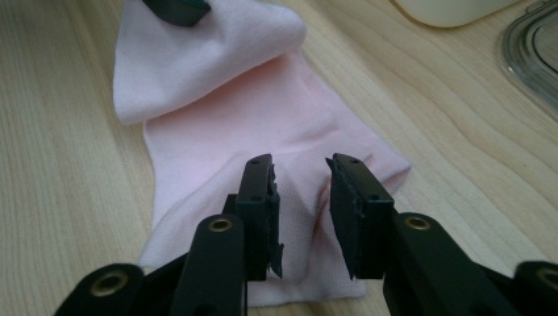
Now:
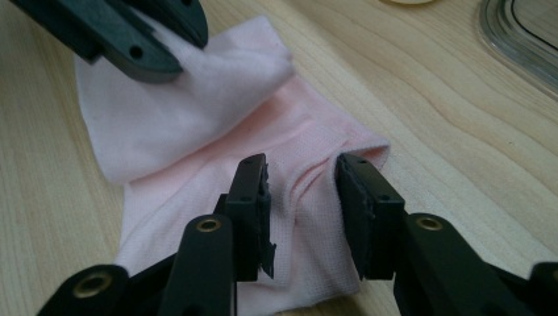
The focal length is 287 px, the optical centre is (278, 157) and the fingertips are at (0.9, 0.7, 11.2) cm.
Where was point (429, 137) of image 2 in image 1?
[451, 154]
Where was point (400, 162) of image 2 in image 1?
[424, 175]
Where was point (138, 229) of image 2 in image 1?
[169, 217]
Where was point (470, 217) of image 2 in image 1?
[486, 231]
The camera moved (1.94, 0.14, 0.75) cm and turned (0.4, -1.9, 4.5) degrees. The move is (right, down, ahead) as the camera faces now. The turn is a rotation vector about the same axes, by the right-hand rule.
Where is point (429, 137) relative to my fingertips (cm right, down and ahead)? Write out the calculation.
Same point in image 1: (451, 154)
Lens distortion: small
With the camera's turn undone = (451, 154) rotated by (-0.4, 1.9, -4.5) degrees = (463, 142)
Disparity in x = 463 − 429 = 34 px
Pixels from centre = 463 − 278 = 185 px
Depth = (focal length × move right − pixels from centre × move ahead) / disparity = (287 × 1.94 − 185 × 0.75) / 34 = (556.78 − 138.75) / 34 = 418.03 / 34 = 12.3 cm
Right of the camera = (x − centre x) × depth / focal length = (429 − 278) × 12.3 / 287 = 6.5 cm
Down from the camera = (y − centre y) × depth / focal length = (137 − 157) × 12.3 / 287 = -0.9 cm
From the fingertips = (right, down, depth) − fingertips = (6.5, -0.9, 12.3) − (0.9, 0.7, 11.2) = (5.6, -1.6, 1.1) cm
Between the fingers? no
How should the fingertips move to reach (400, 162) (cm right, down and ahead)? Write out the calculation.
Same point in image 1: (424, 175)
Lens distortion: small
With the camera's turn undone = (424, 175) rotated by (-0.4, 1.9, -4.5) degrees = (437, 165)
Disparity in x = 437 − 400 = 37 px
Pixels from centre = 437 − 278 = 159 px
Depth = (focal length × move right − pixels from centre × move ahead) / disparity = (287 × 1.94 − 159 × 0.75) / 37 = (556.78 − 119.25) / 37 = 437.53 / 37 = 11.8 cm
Right of the camera = (x − centre x) × depth / focal length = (400 − 278) × 11.8 / 287 = 5.0 cm
Down from the camera = (y − centre y) × depth / focal length = (162 − 157) × 11.8 / 287 = 0.2 cm
From the fingertips = (right, down, depth) − fingertips = (5.0, 0.2, 11.8) − (0.9, 0.7, 11.2) = (4.1, -0.5, 0.6) cm
Between the fingers? maybe
